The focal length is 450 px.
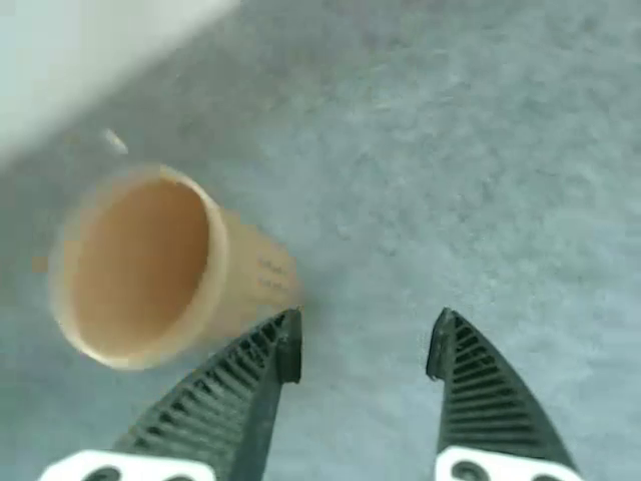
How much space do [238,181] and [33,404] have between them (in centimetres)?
20.3

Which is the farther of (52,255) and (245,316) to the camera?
(52,255)

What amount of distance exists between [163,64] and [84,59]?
54 mm

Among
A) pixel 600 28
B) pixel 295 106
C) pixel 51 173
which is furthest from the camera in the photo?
pixel 51 173

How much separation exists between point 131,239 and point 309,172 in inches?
4.01

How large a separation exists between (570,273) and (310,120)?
0.16m

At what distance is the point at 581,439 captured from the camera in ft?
0.60

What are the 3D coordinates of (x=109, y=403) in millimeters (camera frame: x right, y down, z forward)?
(-135, 98, 275)

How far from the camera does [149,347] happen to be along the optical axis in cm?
17.2

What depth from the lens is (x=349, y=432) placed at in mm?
217

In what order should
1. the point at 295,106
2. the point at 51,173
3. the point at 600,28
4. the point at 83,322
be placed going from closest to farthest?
the point at 83,322 < the point at 600,28 < the point at 295,106 < the point at 51,173

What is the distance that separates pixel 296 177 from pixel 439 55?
10.0 cm

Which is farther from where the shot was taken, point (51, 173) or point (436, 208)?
point (51, 173)

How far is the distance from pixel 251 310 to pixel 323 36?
0.18 m

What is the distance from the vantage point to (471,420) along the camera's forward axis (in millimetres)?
87

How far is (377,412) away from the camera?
0.21 metres

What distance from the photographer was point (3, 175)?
0.37 meters

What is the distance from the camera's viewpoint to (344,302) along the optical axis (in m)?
0.23

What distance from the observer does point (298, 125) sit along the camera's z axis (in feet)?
0.87

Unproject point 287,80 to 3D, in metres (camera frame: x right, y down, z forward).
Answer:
(-0.027, -0.098, 0.276)

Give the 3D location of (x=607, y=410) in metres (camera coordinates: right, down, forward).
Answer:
(0.110, 0.068, 0.181)

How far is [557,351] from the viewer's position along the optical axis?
0.19m

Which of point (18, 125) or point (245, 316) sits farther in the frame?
point (18, 125)
